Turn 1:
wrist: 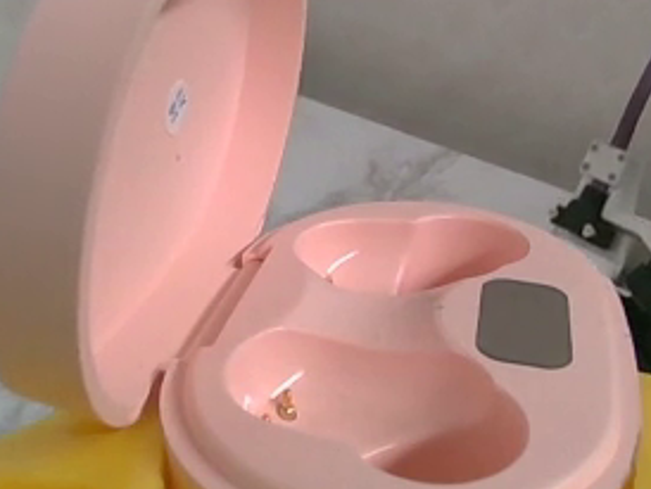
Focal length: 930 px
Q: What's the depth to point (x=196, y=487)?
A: 0.076 meters, roughly.
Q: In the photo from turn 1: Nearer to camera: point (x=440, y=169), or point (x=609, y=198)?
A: Point (x=609, y=198) is the nearer one.
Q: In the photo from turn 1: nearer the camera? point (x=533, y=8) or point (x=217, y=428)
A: Pretty sure it's point (x=217, y=428).
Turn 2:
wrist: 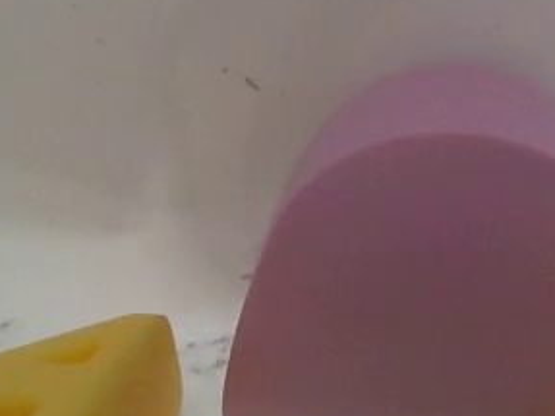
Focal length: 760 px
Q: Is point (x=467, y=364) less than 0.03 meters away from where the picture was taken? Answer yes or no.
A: No
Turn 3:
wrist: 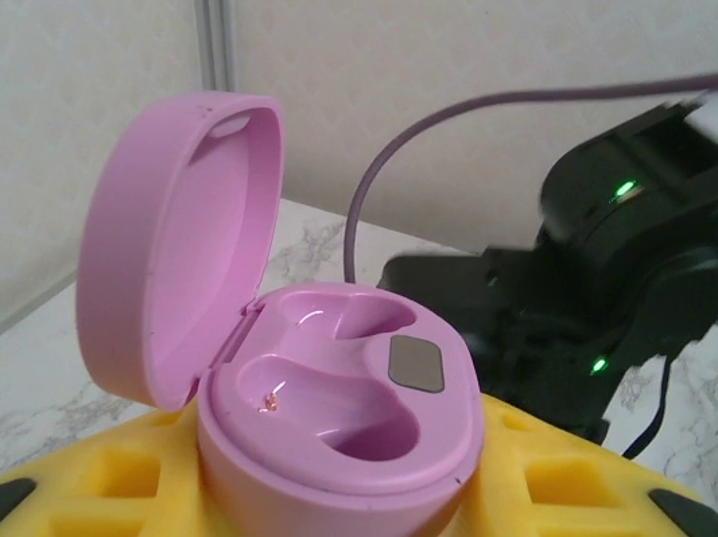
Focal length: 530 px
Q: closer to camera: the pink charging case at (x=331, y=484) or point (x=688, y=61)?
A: The closer one is the pink charging case at (x=331, y=484).
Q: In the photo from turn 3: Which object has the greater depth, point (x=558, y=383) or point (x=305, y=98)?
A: Point (x=305, y=98), I'd say.
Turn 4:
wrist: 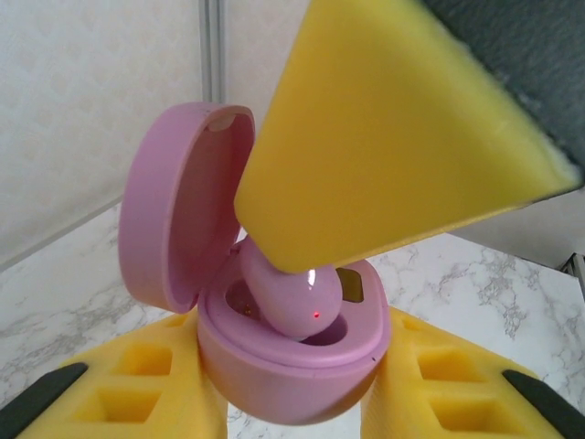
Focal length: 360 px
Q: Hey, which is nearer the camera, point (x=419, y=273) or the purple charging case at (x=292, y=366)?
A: Going with the purple charging case at (x=292, y=366).
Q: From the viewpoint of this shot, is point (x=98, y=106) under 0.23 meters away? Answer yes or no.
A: No
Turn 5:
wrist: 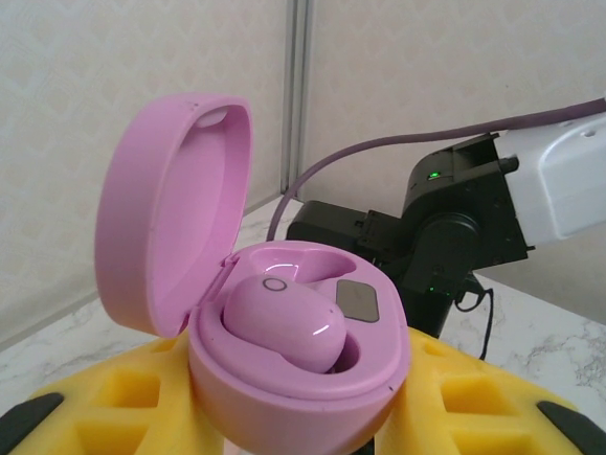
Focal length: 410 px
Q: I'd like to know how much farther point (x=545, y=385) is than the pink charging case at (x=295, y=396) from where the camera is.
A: Estimated 0.430 meters.
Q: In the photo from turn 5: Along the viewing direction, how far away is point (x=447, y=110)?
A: That's 0.669 meters.
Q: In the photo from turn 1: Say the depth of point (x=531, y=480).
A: Maybe 0.072 meters.
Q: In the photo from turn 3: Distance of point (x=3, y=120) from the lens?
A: It's 0.493 meters away.
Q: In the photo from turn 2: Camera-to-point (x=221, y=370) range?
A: It's roughly 0.123 meters from the lens.
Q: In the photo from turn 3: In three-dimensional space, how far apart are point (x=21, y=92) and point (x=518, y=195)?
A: Roughly 0.594 meters in a straight line.
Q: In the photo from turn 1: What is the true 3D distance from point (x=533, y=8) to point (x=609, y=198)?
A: That's roughly 0.404 meters.
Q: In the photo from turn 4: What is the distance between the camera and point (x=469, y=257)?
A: I'd estimate 0.568 meters.
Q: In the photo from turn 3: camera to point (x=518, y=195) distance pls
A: Maybe 0.720 meters.
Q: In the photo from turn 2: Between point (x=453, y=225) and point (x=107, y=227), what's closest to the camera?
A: Point (x=453, y=225) is in front.
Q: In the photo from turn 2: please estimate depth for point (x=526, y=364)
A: Around 0.078 meters.
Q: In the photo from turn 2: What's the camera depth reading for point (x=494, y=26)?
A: About 0.086 meters from the camera.
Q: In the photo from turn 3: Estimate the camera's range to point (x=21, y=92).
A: I'd estimate 0.501 meters.
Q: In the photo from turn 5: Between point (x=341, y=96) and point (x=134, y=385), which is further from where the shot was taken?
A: Point (x=341, y=96) is the farther one.
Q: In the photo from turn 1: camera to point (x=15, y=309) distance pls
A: 0.075 meters, roughly.
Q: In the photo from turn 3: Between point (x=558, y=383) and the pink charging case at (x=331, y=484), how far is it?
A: About 0.219 meters apart.
